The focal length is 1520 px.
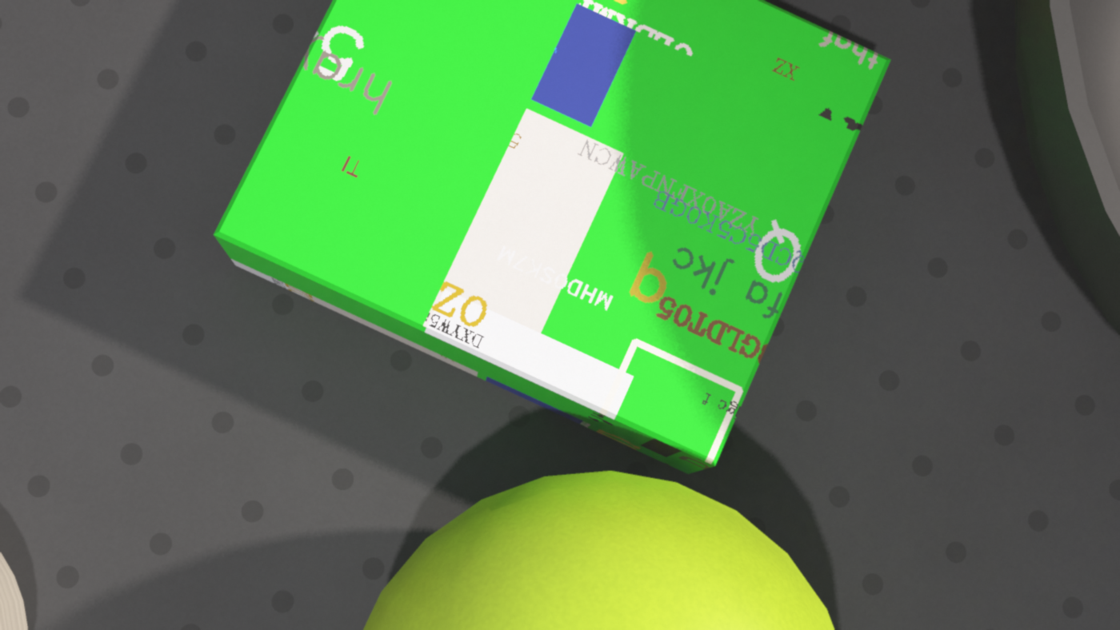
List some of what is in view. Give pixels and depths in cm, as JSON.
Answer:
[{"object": "box", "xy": [562, 193], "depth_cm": 25.7}]

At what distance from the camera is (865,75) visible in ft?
0.87

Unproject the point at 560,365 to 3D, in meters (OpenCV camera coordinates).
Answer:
(0.000, 0.008, 0.252)

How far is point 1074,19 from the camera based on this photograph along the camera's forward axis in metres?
0.28

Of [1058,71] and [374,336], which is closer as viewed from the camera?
[1058,71]

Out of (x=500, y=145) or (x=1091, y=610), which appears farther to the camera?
(x=1091, y=610)

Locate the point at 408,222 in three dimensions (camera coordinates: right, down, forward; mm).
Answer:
(-25, -15, 254)

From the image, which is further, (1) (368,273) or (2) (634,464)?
(2) (634,464)

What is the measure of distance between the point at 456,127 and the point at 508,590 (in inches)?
3.34

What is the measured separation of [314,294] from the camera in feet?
0.88

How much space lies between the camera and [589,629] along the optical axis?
20.5 cm

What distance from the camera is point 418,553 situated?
0.23 metres

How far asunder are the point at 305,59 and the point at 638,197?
6.1cm

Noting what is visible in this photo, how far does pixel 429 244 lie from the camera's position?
0.25m

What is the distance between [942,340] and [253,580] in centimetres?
13.6

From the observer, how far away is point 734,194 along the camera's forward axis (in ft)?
0.85

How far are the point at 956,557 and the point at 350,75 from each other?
0.464ft

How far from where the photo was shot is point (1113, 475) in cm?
28.7
